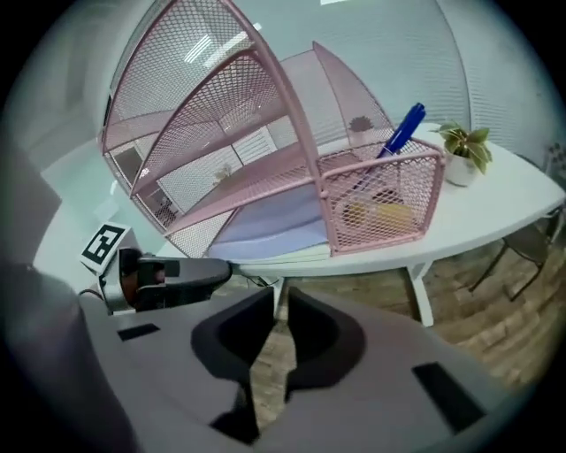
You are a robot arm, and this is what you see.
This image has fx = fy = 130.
Could you estimate how far the spot at column 254, row 157 is from the camera, in inches?
26.7
Is distance camera to the spot at column 403, row 276 smaller than 13 inches? Write 1 for yes and 0 for no.
0
How far off is the spot at column 330, row 107 from whoever took this picture, in inches?
18.3
I'm checking: the spot at column 379, row 280 further than 13 inches from the camera? Write 1 for yes and 0 for no.
1
Where along the depth axis is the spot at column 304, row 283, counting from the camera, in inches?
37.4
